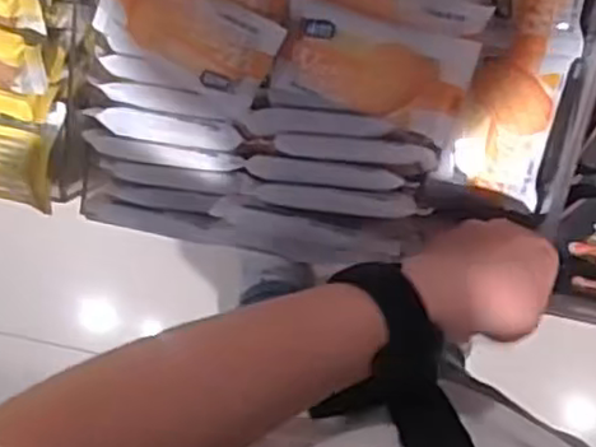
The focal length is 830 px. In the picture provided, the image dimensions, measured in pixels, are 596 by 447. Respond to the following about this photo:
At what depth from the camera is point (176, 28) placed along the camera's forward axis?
47.8cm

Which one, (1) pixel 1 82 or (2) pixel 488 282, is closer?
(2) pixel 488 282

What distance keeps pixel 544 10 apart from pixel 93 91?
278mm

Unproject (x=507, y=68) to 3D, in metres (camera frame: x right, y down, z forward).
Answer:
(0.128, -0.095, 0.513)

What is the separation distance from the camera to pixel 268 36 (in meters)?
0.47

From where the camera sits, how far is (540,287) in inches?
16.97

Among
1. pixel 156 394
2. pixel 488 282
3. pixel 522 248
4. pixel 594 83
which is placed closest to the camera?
pixel 156 394

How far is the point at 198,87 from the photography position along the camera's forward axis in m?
0.50

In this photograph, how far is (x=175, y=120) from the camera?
0.51 m

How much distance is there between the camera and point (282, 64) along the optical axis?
0.50 metres

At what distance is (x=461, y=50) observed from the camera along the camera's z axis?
456 millimetres

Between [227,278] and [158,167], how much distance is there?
81.8 centimetres

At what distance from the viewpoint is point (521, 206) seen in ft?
1.74

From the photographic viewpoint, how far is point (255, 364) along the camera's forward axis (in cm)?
34.2

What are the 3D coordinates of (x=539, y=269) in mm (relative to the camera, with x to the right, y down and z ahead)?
(125, 24, 438)

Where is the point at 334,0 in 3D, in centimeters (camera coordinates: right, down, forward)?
(2.0, -12.4, 46.1)

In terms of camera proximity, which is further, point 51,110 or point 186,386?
point 51,110

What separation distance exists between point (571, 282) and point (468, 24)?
0.21 m

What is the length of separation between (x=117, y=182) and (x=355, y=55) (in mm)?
178

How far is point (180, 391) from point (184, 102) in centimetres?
23.1

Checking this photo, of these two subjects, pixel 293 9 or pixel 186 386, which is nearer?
pixel 186 386

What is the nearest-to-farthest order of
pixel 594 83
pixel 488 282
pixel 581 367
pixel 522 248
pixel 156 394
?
pixel 156 394
pixel 488 282
pixel 522 248
pixel 594 83
pixel 581 367

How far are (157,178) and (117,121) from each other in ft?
0.15
